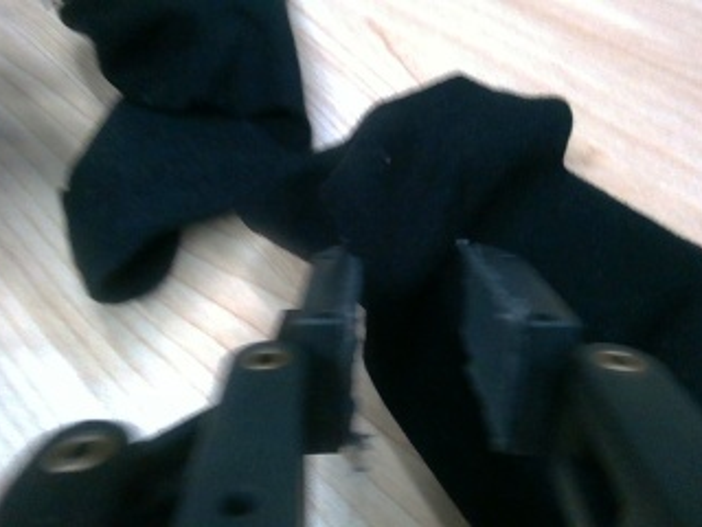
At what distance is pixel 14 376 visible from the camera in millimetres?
135

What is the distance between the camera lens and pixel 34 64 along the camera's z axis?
0.625 feet

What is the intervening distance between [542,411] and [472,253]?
0.04 meters

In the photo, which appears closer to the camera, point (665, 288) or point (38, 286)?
point (665, 288)

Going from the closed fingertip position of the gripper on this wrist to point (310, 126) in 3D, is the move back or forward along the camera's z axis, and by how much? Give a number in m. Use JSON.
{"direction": "forward", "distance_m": 0.049}

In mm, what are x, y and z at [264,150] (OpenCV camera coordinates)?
(-27, -35, 149)

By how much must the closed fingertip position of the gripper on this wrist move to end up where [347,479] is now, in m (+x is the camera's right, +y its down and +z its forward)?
(-0.013, 0.046, 0.003)

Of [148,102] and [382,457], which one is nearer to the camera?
[382,457]

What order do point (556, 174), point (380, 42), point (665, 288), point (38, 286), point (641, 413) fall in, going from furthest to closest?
point (380, 42) > point (38, 286) > point (556, 174) > point (665, 288) > point (641, 413)

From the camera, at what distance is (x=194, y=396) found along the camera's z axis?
5.02 inches

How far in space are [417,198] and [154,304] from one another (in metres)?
0.08

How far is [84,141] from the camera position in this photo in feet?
0.56

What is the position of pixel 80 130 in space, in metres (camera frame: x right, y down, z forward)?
(-0.097, -0.048, 0.173)

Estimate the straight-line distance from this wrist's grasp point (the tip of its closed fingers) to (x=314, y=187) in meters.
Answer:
0.04

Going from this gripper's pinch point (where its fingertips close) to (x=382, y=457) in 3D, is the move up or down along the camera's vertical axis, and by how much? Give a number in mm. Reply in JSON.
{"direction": "down", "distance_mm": 41}

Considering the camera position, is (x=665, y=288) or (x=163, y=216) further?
(x=163, y=216)

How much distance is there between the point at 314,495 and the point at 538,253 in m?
0.08

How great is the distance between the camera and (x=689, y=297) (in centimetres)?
9.7

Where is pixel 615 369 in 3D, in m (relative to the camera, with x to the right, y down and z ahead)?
(0.037, 0.015, 0.065)

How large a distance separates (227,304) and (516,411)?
90mm

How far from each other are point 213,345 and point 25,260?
7.1 centimetres

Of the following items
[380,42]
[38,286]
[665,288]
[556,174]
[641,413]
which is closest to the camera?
[641,413]

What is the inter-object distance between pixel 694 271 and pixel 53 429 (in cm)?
16.0

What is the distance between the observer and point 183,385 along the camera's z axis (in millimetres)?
129

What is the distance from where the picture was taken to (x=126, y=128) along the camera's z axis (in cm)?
15.5

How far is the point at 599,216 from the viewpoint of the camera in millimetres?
112

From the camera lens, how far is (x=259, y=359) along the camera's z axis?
70 millimetres
